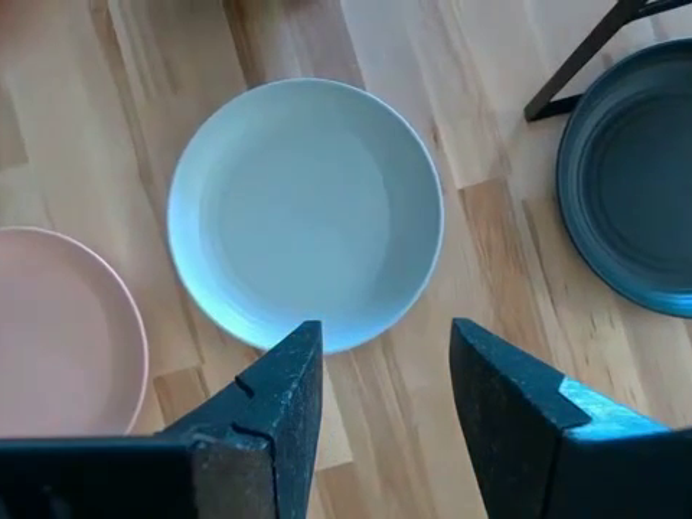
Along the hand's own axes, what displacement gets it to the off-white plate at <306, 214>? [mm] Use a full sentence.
In the end effector's own frame, reaching the off-white plate at <306, 214> takes a move of 41 millimetres left, 37 millimetres down and 251 millimetres forward.

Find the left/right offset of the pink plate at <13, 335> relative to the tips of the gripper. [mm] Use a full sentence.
The arm's lateral step to align the jaws with the pink plate at <13, 335> is 271 millimetres left.

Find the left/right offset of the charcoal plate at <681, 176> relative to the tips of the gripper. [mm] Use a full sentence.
The arm's lateral step to align the jaws with the charcoal plate at <681, 176> is 238 millimetres right.

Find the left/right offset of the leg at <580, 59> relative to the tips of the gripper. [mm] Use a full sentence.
The arm's lateral step to align the jaws with the leg at <580, 59> is 122 millimetres right.

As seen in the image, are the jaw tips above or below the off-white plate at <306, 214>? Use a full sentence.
In the image, the jaw tips are below the off-white plate at <306, 214>.

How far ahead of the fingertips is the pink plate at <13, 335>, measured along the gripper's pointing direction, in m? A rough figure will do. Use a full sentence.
Ignoring sideways offset, the pink plate at <13, 335> is ahead of the fingertips along the approach axis by 0.22 metres.

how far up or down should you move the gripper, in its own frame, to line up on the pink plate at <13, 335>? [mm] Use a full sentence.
The up/down move of the end effector in its own frame that lines it up with the pink plate at <13, 335> is 127 millimetres down.

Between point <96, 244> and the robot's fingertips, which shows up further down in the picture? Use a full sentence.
The robot's fingertips are further down in the picture.

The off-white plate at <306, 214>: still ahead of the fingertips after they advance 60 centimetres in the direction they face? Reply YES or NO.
NO

